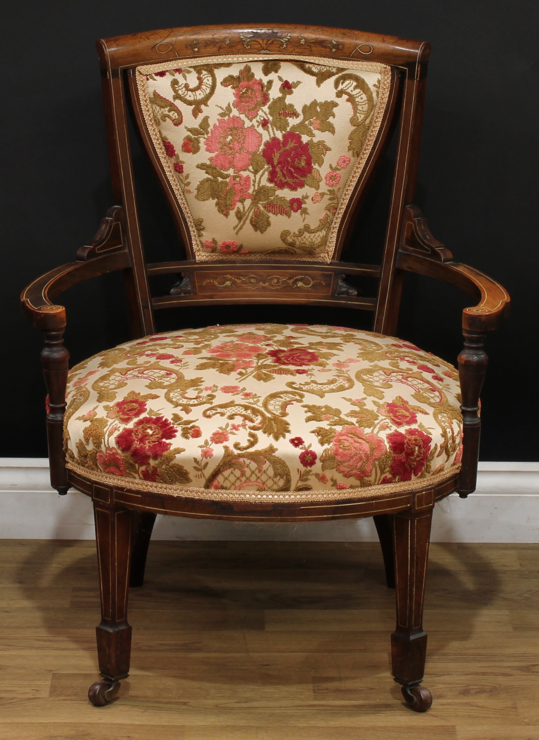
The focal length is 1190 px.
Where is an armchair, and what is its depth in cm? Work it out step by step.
Position in the image: (265, 382)
Edge pixels: (265, 30), (415, 709)
Size in pixels = sqrt((415 - 265)**2 + (709 - 30)**2) = 695 px
Real size ~ 90.6 cm
Distance = focal length * real size / size in pixels = 1190 * 90.6 / 695 = 155.1 cm
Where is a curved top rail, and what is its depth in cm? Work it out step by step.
Position in the image: (260, 44)
Edge pixels: (97, 44), (429, 44)
Size in pixels = 429 - 97 = 332 px
Real size ~ 44.5 cm
Distance = focal length * real size / size in pixels = 1190 * 44.5 / 332 = 159.5 cm
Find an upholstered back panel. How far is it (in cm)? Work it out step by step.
Position in the image: (263, 147)
Edge pixels: (154, 145), (371, 147)
Size in pixels = sqrt((371 - 154)**2 + (147 - 145)**2) = 217 px
Real size ~ 29.8 cm
Distance = focal length * real size / size in pixels = 1190 * 29.8 / 217 = 163.4 cm
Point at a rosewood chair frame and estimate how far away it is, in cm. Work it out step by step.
Position in the image: (332, 288)
Edge pixels: (104, 703), (270, 29)
Size in pixels = sqrt((270 - 104)**2 + (703 - 29)**2) = 694 px
Real size ~ 93.0 cm
Distance = focal length * real size / size in pixels = 1190 * 93.0 / 694 = 159.5 cm
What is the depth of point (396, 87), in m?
1.614
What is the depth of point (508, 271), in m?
1.850
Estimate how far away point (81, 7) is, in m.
1.731
